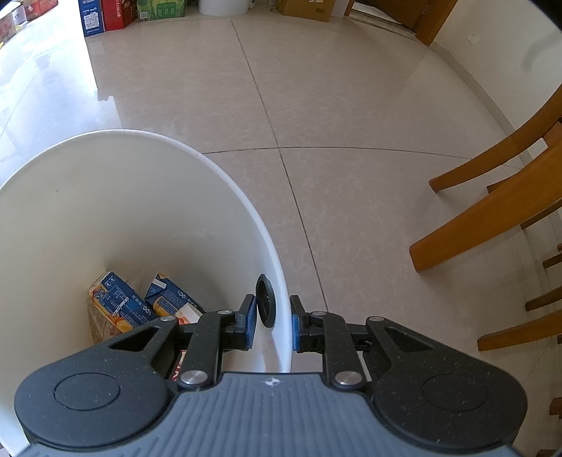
In this picture, how far from the camera is point (461, 277)? Use centimetres.
Answer:
About 43.9 cm.
Tell me the distance between point (391, 237) and point (242, 108). Use centimetres.
Answer:
roughly 43.3 cm
What is the distance between the camera and point (161, 89)? Use centimetres.
Answer:
Close to 43.8 cm.
Give the depth of point (286, 182) relative to the camera. Use centimetres.
Answer:
It's 42.6 cm away.
From the camera, how far is point (391, 237)? Use centimetres.
Answer:
About 42.9 cm.
Estimate the distance that separates point (224, 156) and point (461, 277). Use centimetres.
Answer:
Roughly 66.8 cm.
Work out how far point (242, 108) is from the camera's viewpoint. Use centimetres.
Answer:
The camera is 45.3 cm from point (242, 108).
Depth estimate for point (224, 156), please. Use centimetres.
Answer:
It's about 41.5 cm away.
